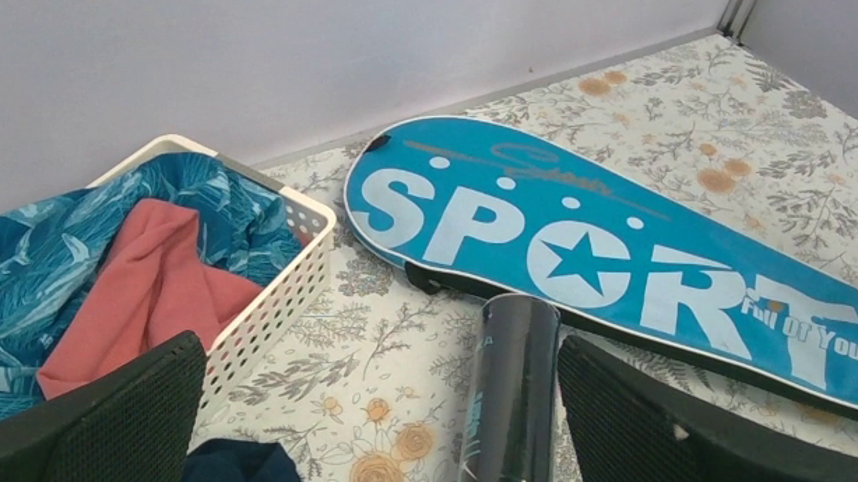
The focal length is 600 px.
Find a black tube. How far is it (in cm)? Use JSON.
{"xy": [505, 468], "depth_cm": 39.0}
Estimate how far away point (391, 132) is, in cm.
65.7
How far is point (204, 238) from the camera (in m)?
0.484
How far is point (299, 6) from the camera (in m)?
0.580
